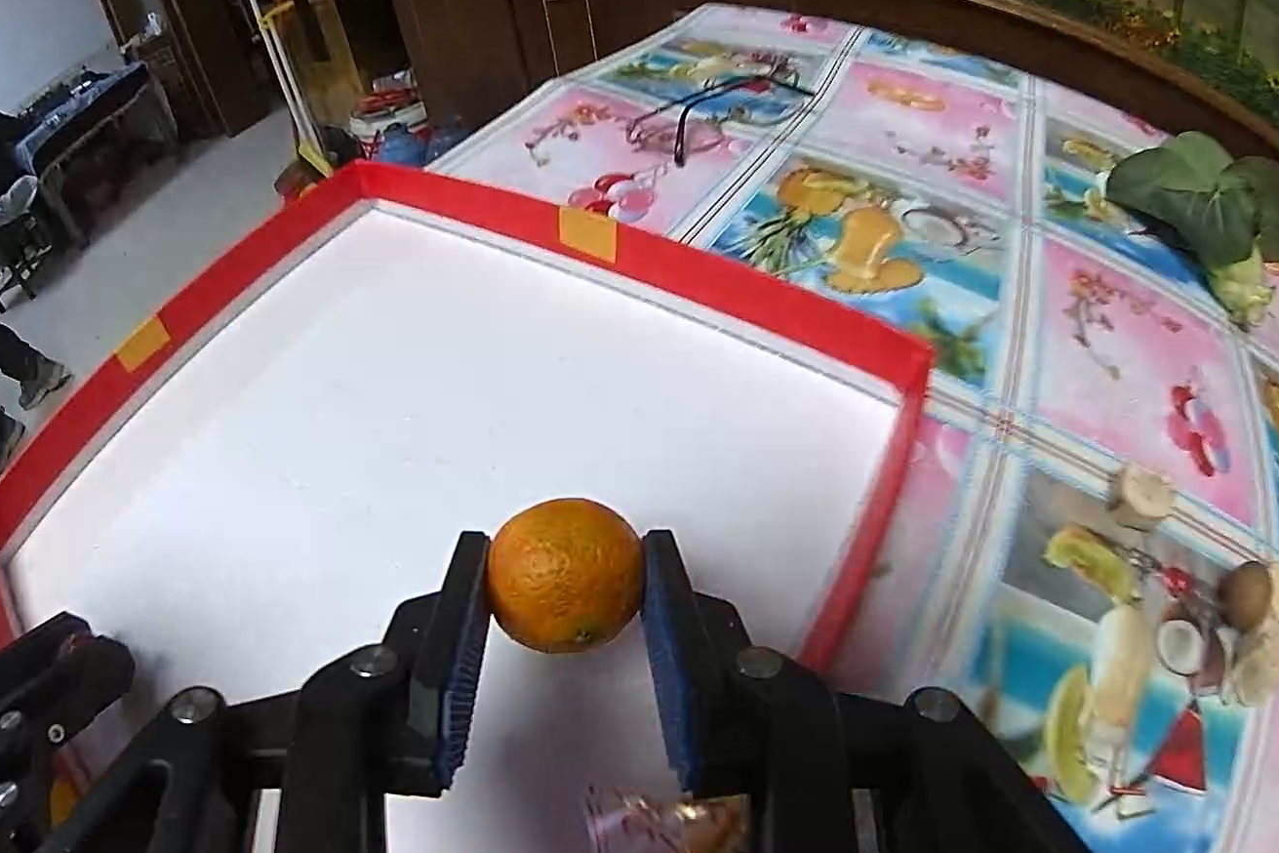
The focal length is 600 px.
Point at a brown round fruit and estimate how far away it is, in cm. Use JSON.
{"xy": [565, 564], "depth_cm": 9.9}
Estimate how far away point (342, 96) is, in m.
1.830
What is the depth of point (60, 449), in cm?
18.3
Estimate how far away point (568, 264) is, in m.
0.220
